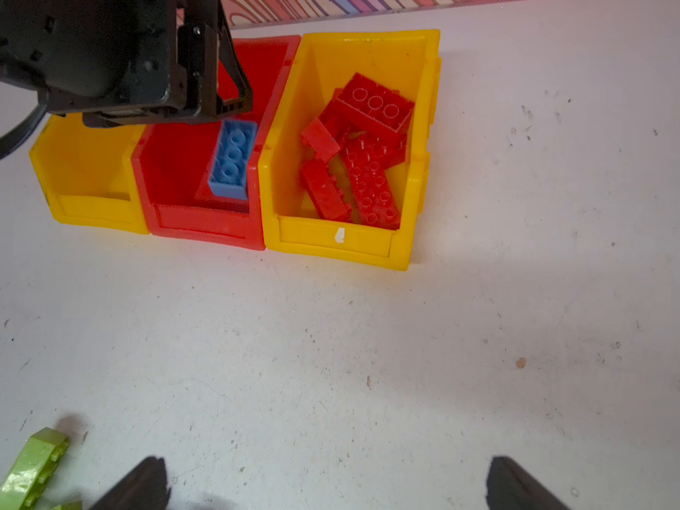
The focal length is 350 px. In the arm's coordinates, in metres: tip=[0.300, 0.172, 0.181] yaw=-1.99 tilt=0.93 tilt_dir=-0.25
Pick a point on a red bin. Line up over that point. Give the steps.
Red bin: pixel (201, 223)
Going straight down, the gripper lands at: (371, 462)
Offset right in the picture ≈ -0.135 m
Offset up in the picture ≈ 0.178 m
Picture right, in the arm's axes = (cos(yaw), sin(yaw)) = (cos(-1.99), sin(-1.99)) = (-0.407, -0.913)
Picture up, in the arm's axes = (-sin(yaw), cos(yaw)) = (0.913, -0.407)
Move = offset right × picture right + offset up × picture up = -0.135 × (-0.407, -0.913) + 0.178 × (0.913, -0.407) = (0.217, 0.051) m
New position = tip + move = (0.300, 0.172) + (0.217, 0.051) = (0.517, 0.223) m
Length of the move = √(0.217² + 0.051²) = 0.223 m
Lined up to begin with (within 0.02 m)? 0.223 ≥ 0.02, so no
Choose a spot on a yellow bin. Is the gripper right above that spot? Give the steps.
Yellow bin: pixel (345, 245)
Going straight down, the gripper lands at: (371, 462)
Offset right in the picture ≈ -0.008 m
Offset up in the picture ≈ 0.144 m
Picture right, in the arm's axes = (cos(yaw), sin(yaw)) = (cos(-1.99), sin(-1.99)) = (-0.407, -0.913)
Picture up, in the arm's axes = (-sin(yaw), cos(yaw)) = (0.913, -0.407)
Move = offset right × picture right + offset up × picture up = -0.008 × (-0.407, -0.913) + 0.144 × (0.913, -0.407) = (0.135, -0.051) m
New position = tip + move = (0.300, 0.172) + (0.135, -0.051) = (0.435, 0.121) m
Length of the move = √(0.135² + (-0.051)²) = 0.144 m
Lined up (within 0.02 m)? 0.144 ≥ 0.02, so no
